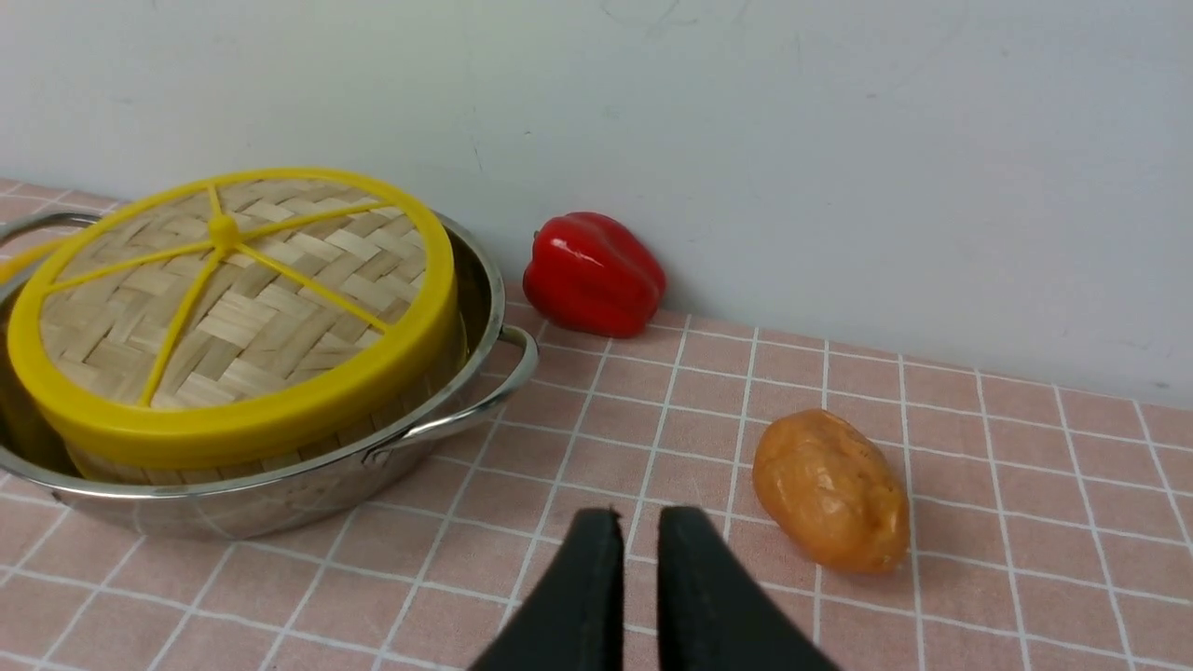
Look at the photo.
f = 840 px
What's the span of the orange potato at pixel [829, 489] along its longest direction? Tell me briefly.
I'd say 9.1 centimetres.
Check whether the red pepper at pixel [593, 275] measures more than 20 centimetres from side to side.
no
Quick one: is the orange potato at pixel [829, 489] under 10 centimetres wide?
yes
Which has the larger depth value, the orange potato at pixel [829, 489] or the red pepper at pixel [593, 275]? Tell me briefly.
It would be the red pepper.
